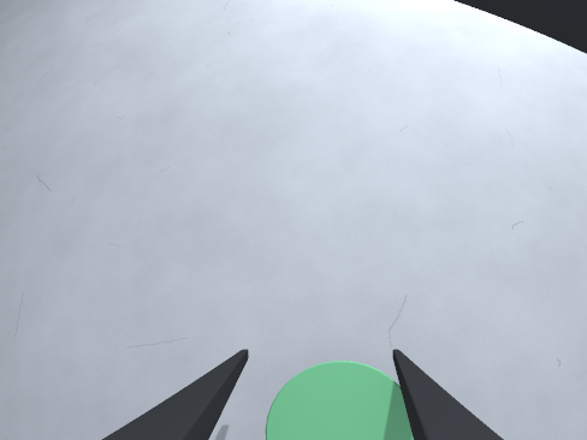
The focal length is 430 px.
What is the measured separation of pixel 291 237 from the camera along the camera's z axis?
0.680 ft

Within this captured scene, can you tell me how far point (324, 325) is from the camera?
7.21 inches

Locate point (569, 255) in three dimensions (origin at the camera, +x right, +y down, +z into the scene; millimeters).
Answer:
(132, 20, 175)

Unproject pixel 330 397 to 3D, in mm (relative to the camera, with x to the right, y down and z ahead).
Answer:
(12, 63, 143)

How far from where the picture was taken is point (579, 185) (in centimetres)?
19.2

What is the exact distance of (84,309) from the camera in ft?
0.674

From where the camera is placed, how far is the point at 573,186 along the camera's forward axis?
0.192 metres

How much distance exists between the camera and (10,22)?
417mm

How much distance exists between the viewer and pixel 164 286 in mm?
205

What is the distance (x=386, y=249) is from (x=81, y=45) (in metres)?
0.331

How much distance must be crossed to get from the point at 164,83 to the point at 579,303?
0.948 feet

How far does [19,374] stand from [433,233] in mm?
231

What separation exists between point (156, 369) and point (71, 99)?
0.747 feet

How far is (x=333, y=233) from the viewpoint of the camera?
0.670ft
